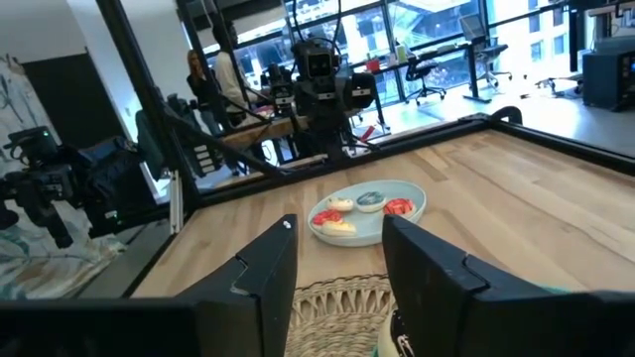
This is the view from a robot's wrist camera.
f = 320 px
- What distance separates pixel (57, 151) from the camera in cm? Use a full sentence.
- The estimated depth of pixel (57, 151) from the camera is 69 cm.
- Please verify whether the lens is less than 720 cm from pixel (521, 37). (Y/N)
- Y
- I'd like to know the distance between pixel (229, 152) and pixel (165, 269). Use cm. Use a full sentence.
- A string stretched from pixel (229, 152) to pixel (165, 269) would measure 30 cm.
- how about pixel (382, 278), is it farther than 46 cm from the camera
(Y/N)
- N
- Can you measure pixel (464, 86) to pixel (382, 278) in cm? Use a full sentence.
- Taking depth into account, pixel (464, 86) and pixel (382, 278) are 397 cm apart.
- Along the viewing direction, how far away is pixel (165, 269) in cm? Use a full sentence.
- In this image, the depth of pixel (165, 269) is roughly 54 cm.
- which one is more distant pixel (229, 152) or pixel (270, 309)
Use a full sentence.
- Seen from the camera, of pixel (229, 152) and pixel (270, 309) the further one is pixel (229, 152).
